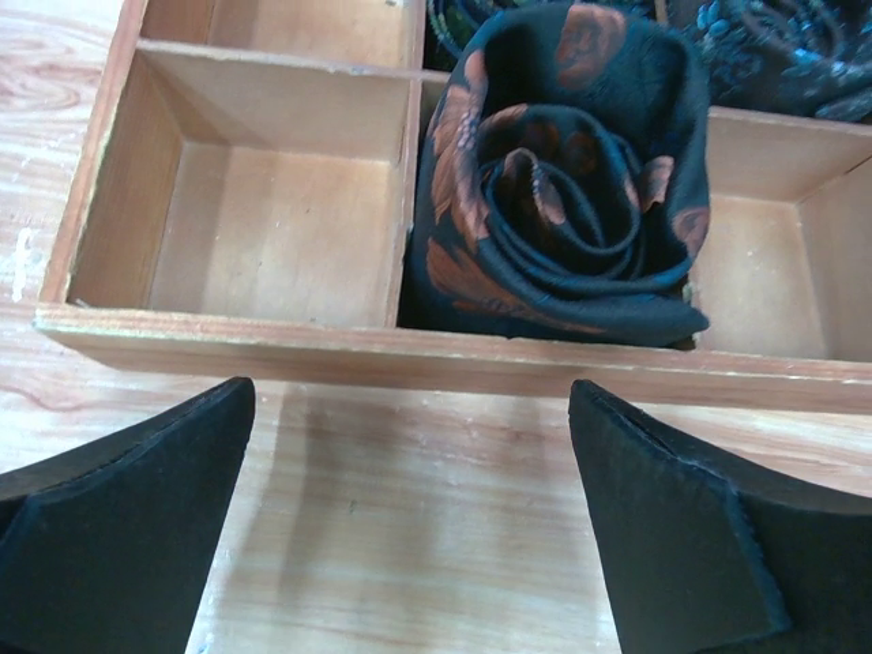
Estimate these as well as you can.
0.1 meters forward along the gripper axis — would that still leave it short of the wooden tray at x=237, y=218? No.
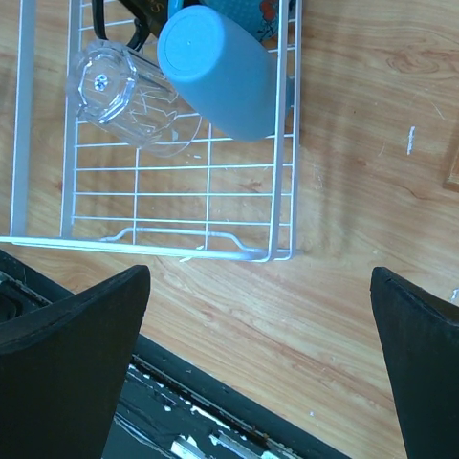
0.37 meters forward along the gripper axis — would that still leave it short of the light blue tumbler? No.
